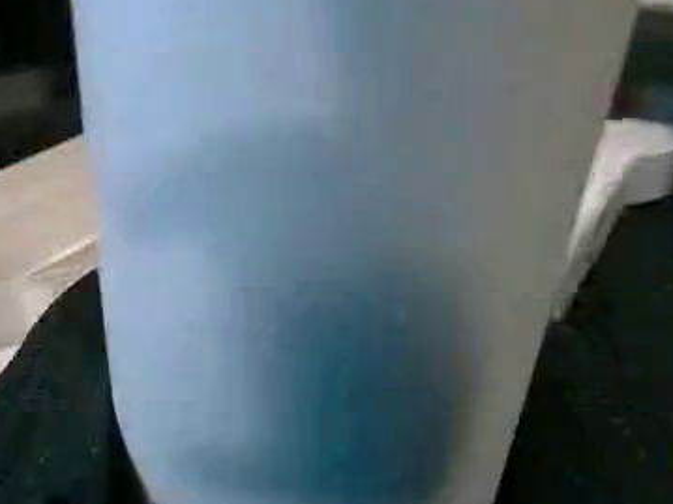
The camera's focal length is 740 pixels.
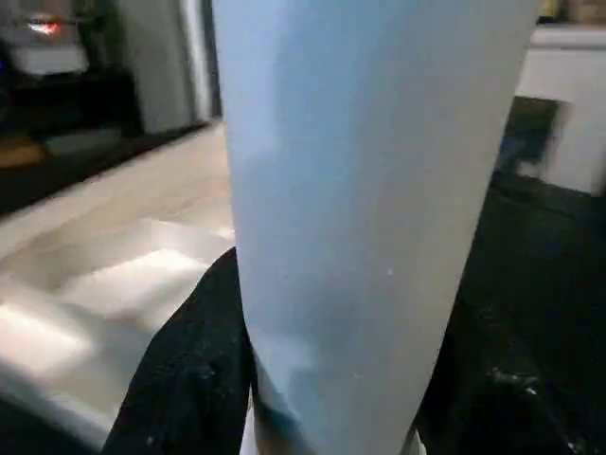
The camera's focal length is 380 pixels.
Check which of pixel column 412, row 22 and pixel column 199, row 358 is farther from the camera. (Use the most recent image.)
pixel column 199, row 358
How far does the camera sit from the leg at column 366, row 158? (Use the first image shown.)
50 mm
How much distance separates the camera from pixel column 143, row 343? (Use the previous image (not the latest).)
62 mm
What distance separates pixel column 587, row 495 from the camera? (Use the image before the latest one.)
68 mm
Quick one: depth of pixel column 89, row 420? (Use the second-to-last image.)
68 mm
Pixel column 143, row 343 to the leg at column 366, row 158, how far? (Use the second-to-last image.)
26 mm
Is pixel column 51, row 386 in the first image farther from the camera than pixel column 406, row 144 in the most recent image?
yep
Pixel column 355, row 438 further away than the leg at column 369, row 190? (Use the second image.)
yep
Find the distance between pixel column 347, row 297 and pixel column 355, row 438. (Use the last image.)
35 mm
